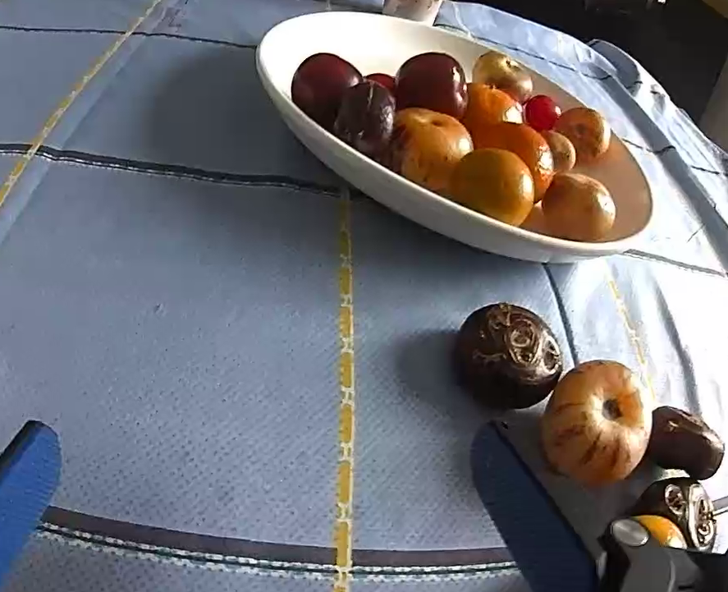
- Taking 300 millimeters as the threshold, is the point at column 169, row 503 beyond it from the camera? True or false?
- False.
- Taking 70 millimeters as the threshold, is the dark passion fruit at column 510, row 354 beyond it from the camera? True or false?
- True.
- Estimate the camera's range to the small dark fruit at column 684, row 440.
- 174 millimeters.
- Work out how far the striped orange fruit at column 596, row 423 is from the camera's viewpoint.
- 159 millimeters.
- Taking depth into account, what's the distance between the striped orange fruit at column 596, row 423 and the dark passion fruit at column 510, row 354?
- 41 millimeters.
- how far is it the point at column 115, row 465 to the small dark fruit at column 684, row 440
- 213 millimeters.
